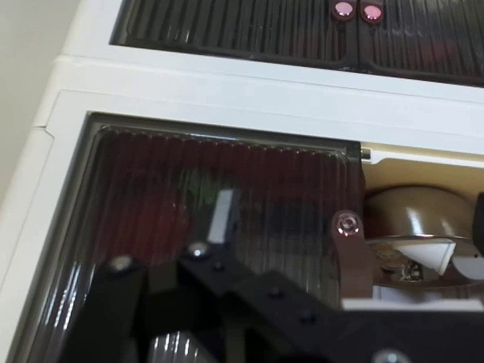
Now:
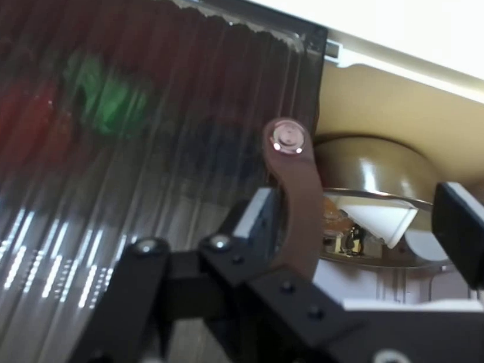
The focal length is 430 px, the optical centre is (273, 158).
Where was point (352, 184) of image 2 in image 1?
[402, 230]
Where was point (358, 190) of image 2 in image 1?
[407, 235]
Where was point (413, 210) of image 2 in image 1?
[453, 243]
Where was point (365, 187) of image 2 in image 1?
[413, 232]
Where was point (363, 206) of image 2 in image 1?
[412, 245]
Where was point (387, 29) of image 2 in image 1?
[401, 132]
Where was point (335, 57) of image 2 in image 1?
[368, 158]
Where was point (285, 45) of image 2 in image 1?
[334, 158]
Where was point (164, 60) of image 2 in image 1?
[263, 184]
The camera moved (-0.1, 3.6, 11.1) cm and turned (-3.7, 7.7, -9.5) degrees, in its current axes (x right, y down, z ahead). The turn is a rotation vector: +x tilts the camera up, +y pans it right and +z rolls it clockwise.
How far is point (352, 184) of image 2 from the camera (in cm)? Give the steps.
Same point in image 1: (402, 230)
Lens distortion: small
Without the rotation = (402, 230) rotated by (3.7, -7.7, 9.5) degrees = (330, 215)
Disparity in y = 215 - 184 = 31 px
Pixels from centre = 215 - 158 = 57 px
Depth = (focal length · move down - pixels from centre · move ahead) / disparity = (430 · 3.6 - 57 · 11.1) / 31 = (1548 - 632.7) / 31 = 915.3 / 31 = 29.5 cm
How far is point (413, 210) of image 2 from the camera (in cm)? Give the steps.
Same point in image 1: (453, 243)
Lens distortion: small
Without the rotation = (453, 243) rotated by (3.7, -7.7, 9.5) degrees = (374, 234)
Disparity in x = 374 - 413 = -39 px
Pixels from centre = 374 - 273 = 101 px
Depth = (focal length · move right - pixels from centre · move ahead) / disparity = (430 · (-0.1) - 101 · 11.1) / (-39) = (-43 - 1121.1) / (-39) = -1164.1 / (-39) = 29.8 cm
